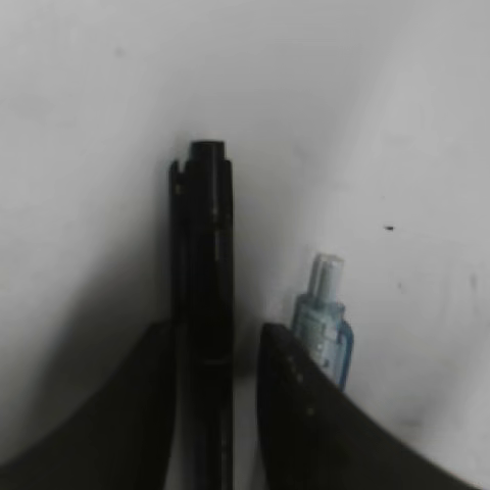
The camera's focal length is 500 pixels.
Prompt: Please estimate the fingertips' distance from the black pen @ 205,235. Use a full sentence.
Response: The gap from the gripper tips to the black pen @ 205,235 is around 0.035 m.

